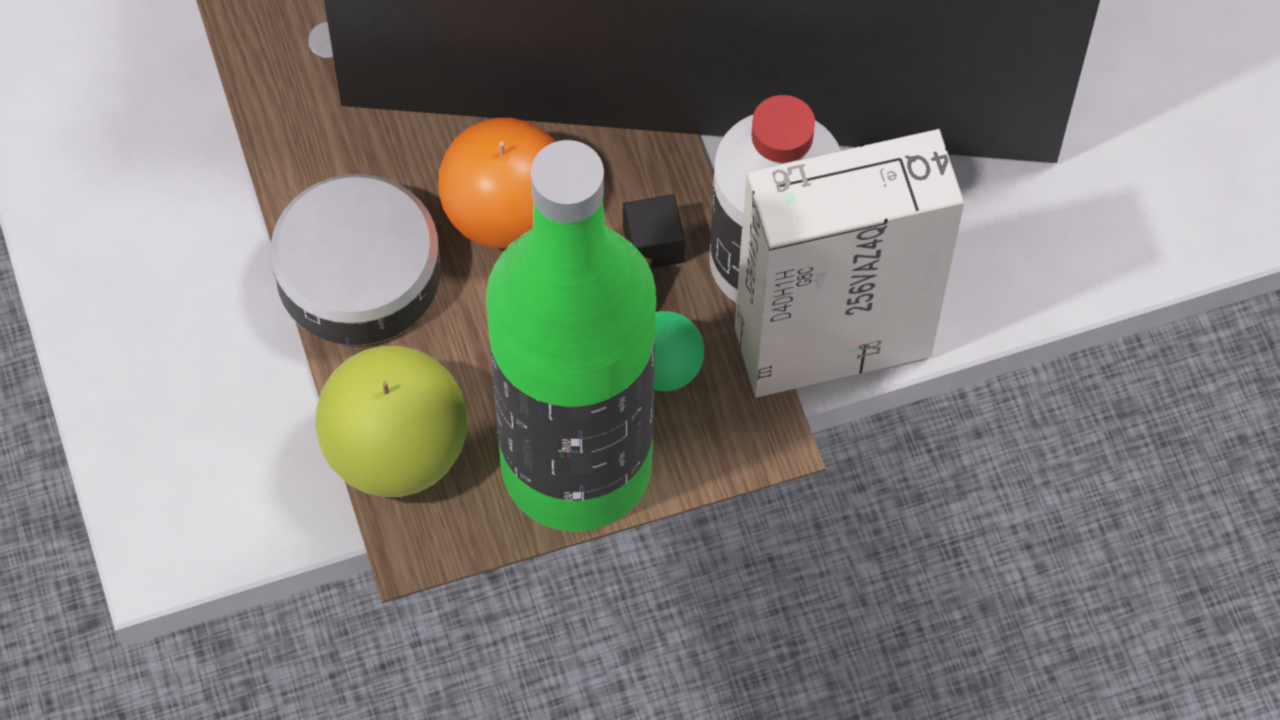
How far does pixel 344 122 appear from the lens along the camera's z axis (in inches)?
64.05

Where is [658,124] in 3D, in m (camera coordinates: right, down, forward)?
(0.010, -0.124, 1.619)

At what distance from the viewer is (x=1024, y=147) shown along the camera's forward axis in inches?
63.26

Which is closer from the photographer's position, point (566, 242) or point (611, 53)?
point (566, 242)

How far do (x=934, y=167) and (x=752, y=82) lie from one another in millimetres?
174

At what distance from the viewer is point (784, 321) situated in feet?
4.874

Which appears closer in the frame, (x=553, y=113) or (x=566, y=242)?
(x=566, y=242)

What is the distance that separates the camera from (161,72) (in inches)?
64.66

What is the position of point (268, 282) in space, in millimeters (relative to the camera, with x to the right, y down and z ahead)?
(-192, -40, 1589)

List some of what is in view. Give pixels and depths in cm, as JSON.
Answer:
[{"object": "ball", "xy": [676, 351], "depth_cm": 152.9}, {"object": "block", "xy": [655, 229], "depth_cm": 157.0}]

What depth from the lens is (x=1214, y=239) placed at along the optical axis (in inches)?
63.11

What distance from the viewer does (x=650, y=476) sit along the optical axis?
5.055 feet

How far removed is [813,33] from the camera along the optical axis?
1.523 meters

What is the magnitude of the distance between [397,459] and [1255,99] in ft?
1.666

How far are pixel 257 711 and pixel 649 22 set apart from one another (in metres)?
1.046

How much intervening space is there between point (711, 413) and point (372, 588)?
3.148ft

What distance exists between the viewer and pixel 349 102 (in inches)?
64.04

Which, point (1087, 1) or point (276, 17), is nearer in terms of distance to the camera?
point (1087, 1)
